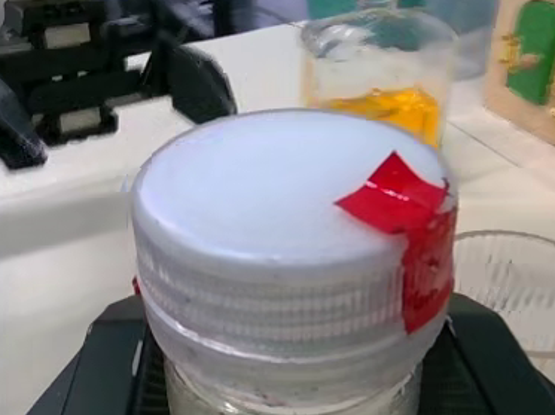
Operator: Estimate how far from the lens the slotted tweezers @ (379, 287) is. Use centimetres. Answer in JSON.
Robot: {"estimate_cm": null}
Operator: Which one is deeper in the image, pixel (12, 12) or the cap @ (292, 225)? Answer in JSON.
Robot: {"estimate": "pixel (12, 12)"}
